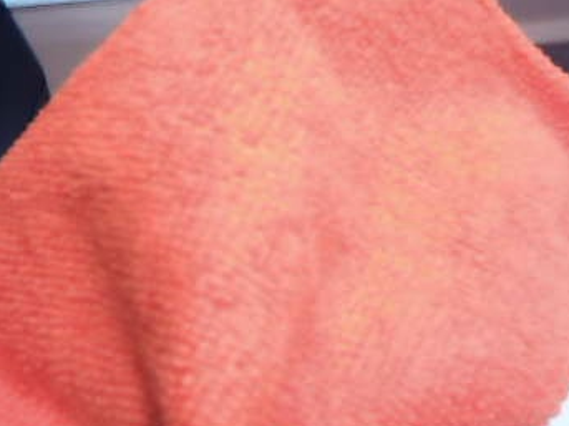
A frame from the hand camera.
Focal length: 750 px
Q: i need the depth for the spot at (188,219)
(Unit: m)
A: 0.102
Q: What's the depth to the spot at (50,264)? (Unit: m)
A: 0.107
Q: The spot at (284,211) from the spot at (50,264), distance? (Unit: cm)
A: 3.4
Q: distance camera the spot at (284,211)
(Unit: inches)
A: 4.2
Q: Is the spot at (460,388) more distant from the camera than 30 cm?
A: No.
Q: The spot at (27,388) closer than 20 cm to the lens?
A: Yes.
